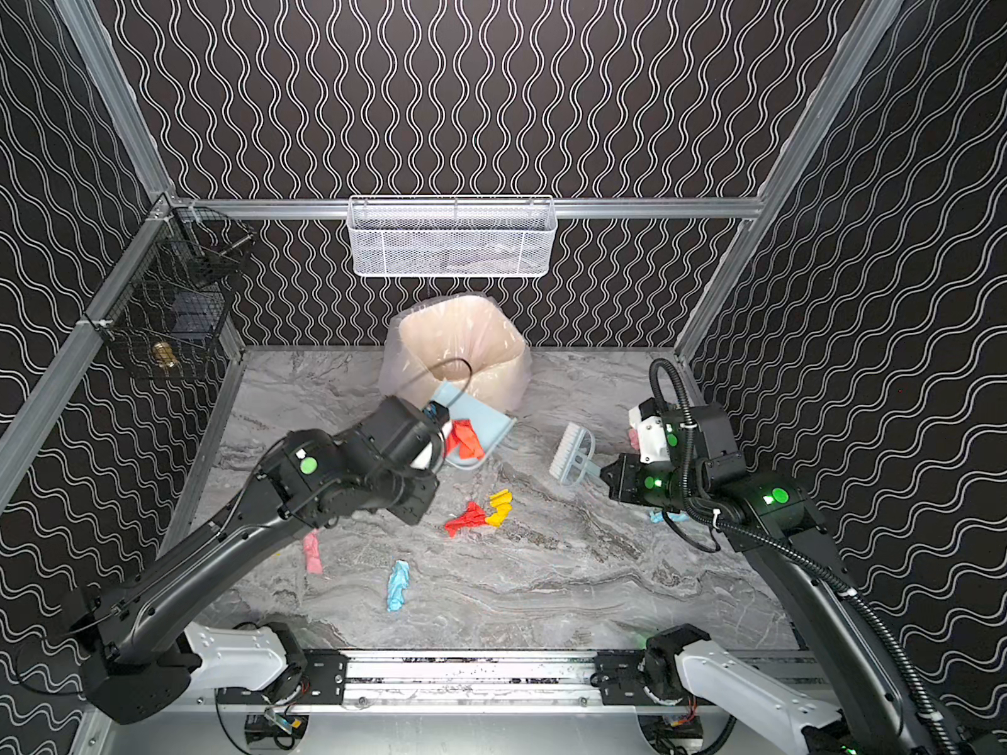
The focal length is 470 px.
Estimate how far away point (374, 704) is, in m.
0.742
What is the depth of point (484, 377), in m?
0.823
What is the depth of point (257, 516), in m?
0.413
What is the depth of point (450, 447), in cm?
68.6
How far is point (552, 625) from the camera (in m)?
0.816
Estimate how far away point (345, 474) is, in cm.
42.3
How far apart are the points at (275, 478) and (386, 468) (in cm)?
11.3
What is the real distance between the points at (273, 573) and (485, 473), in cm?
45.8
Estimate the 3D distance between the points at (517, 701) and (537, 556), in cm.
24.1
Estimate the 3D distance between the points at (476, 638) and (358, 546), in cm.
27.1
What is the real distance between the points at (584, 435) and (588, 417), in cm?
31.9
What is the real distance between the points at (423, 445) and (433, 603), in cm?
46.7
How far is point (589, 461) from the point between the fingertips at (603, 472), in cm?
4.0
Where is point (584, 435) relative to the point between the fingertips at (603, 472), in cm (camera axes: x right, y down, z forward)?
-0.8, -5.1, 7.0
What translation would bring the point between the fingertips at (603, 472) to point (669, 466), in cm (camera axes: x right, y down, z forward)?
3.4, -2.8, -13.5
